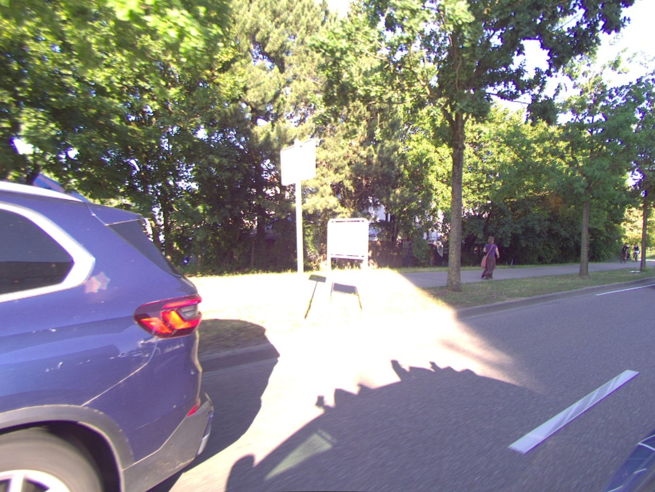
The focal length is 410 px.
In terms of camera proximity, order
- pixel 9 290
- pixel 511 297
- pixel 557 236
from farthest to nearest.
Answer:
pixel 557 236, pixel 511 297, pixel 9 290

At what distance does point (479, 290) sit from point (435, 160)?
1477cm

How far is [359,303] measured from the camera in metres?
8.74

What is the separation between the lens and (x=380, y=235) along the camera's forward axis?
31259mm

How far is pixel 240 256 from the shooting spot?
19932mm

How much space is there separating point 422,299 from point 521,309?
7.20ft

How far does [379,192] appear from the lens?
2144cm

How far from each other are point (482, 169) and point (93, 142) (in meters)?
22.3

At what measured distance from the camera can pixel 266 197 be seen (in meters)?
19.7

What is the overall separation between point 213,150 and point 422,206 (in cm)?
1333

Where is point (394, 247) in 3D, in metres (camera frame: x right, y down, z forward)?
(4.60, 0.06, 27.81)

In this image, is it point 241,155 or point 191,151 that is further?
point 241,155

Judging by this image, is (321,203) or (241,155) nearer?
(241,155)

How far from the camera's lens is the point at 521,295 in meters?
10.3

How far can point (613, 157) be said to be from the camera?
1699 cm

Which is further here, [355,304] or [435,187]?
[435,187]

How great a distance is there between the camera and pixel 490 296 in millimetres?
9771

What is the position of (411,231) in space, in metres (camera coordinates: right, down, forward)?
(5.12, -0.86, 24.86)

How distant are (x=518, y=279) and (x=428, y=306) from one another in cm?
846

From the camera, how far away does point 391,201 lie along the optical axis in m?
21.7

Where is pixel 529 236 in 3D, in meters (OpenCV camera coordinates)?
(13.05, -0.57, 26.28)

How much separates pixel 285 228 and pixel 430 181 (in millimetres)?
9637

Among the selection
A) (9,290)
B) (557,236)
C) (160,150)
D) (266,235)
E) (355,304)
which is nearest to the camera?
(9,290)
